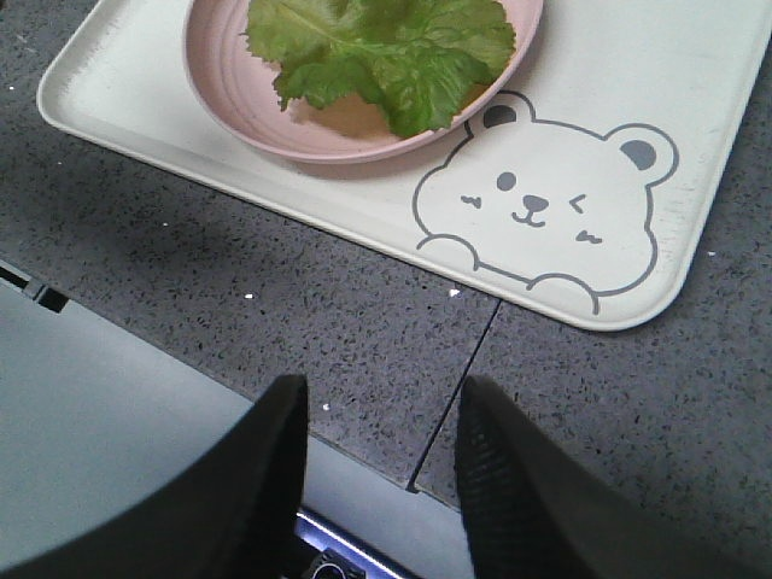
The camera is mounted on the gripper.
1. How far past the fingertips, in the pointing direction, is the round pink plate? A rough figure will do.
Still 26 cm.
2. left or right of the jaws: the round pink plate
Easy: left.
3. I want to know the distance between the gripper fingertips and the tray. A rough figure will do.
The gap is 19 cm.
